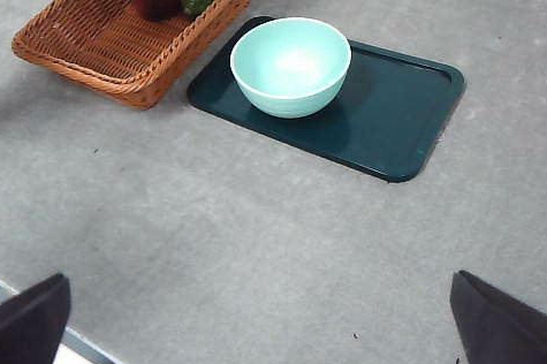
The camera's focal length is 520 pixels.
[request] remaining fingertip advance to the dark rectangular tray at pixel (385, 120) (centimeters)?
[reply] 40.2 centimeters.
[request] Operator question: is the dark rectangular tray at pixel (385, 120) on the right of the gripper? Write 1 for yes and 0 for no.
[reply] 1
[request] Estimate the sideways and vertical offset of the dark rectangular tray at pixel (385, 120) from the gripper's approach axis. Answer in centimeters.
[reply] Right: 12.6 centimeters, down: 7.7 centimeters.
